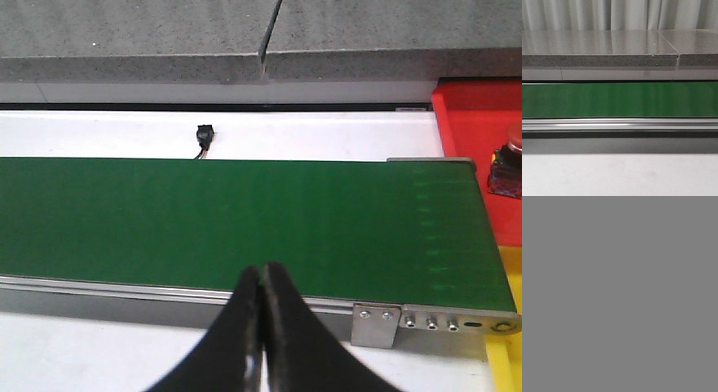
The photo places the yellow tray at pixel (506,359) at a depth of 0.291 m.
A straight line from the yellow tray at pixel (506,359) to the green belt at pixel (229,222) would be 0.234 m long.
The green belt at pixel (229,222) is at a depth of 0.358 m.
Relative to the camera, the red tray at pixel (473,122) is deeper than the spot at pixel (314,232) by 0.170 m.
The z-distance from the camera to the spot at pixel (391,20) is 0.524 m.
The spot at pixel (34,260) sits 0.355 m from the camera.
The depth at the spot at pixel (157,45) is 0.549 m.
In this image, the depth of the spot at pixel (428,291) is roughly 0.293 m.
